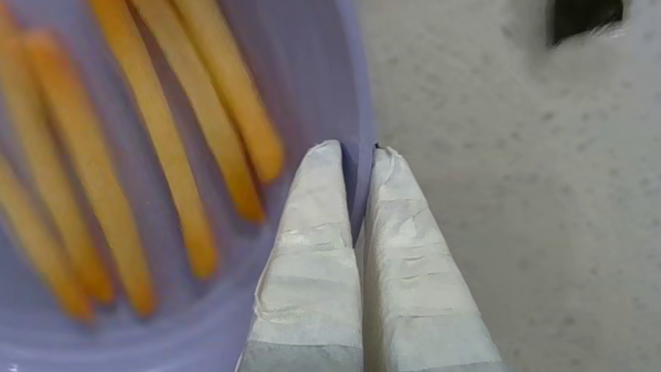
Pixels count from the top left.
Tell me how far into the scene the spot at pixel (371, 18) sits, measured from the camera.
~12.7 cm
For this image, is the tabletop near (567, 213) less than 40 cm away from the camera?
yes
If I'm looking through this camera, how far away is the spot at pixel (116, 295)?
~16.5 cm
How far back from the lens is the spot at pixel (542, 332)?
~17.9 cm
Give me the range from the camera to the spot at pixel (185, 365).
~16.5 cm
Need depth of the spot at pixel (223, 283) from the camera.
~16.3 cm
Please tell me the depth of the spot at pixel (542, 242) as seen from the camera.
~16.1 cm
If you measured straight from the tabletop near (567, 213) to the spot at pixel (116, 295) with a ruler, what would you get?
~15.7 cm
